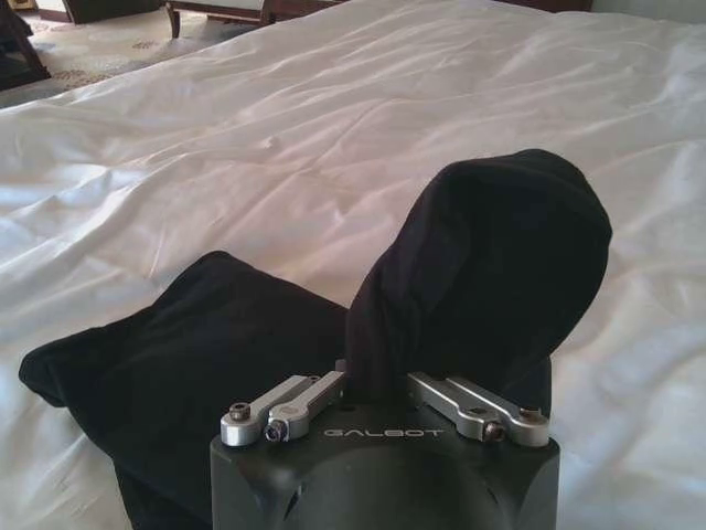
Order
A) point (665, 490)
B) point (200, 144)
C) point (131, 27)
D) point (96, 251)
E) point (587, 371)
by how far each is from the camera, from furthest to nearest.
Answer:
1. point (131, 27)
2. point (200, 144)
3. point (96, 251)
4. point (587, 371)
5. point (665, 490)

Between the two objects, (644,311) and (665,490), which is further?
(644,311)

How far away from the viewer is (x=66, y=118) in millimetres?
595

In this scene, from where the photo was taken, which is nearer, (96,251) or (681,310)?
(681,310)

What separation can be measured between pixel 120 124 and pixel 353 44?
541 millimetres

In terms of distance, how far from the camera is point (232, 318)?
0.329 meters

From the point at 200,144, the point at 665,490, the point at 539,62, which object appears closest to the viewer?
the point at 665,490

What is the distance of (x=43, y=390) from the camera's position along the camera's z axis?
0.928 feet

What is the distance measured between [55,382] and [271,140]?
391 mm

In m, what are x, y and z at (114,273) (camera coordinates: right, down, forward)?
(-0.212, 0.004, 0.388)

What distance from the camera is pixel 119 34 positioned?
3577 mm

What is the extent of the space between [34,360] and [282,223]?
23.0 centimetres

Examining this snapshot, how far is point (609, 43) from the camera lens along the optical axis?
916 millimetres

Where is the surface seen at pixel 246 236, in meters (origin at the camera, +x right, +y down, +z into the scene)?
(-0.098, -0.031, 0.416)

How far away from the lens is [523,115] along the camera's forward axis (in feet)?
2.034

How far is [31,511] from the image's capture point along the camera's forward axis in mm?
246

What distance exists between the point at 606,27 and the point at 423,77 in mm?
636

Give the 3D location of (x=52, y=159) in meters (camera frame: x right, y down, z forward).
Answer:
(-0.371, -0.137, 0.536)

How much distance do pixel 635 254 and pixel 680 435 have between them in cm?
19.2

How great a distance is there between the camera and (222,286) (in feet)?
1.155

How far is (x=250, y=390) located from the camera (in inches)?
11.22

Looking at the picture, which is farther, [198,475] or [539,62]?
[539,62]

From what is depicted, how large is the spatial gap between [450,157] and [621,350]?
297 mm
